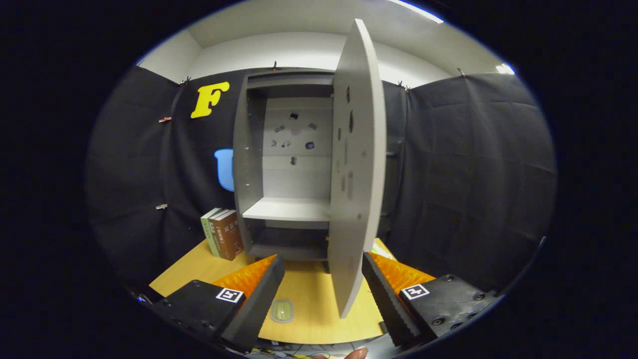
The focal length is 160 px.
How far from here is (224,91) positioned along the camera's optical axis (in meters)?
0.709

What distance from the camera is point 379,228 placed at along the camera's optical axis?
53.55 inches

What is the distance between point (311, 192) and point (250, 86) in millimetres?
637

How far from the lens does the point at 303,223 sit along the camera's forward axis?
83.6 cm

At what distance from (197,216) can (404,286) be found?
1.210 meters

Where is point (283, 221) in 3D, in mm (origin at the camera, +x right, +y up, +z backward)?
(-207, -213, -830)

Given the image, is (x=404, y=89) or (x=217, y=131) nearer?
(x=217, y=131)

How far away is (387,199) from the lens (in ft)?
4.268

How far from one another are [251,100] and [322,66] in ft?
2.496

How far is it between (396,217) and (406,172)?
18.15 inches

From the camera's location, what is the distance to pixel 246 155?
569 mm

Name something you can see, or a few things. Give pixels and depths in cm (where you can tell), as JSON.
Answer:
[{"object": "white wall", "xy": [299, 52]}, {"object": "wooden table", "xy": [314, 299], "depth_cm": 45.5}]

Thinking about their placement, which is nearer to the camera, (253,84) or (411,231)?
(253,84)

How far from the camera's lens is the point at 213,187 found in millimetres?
845

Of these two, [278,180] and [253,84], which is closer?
[253,84]

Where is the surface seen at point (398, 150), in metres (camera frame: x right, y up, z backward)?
(0.613, 0.335, -1.212)

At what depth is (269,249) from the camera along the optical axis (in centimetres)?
62.0

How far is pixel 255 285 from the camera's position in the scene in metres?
0.084
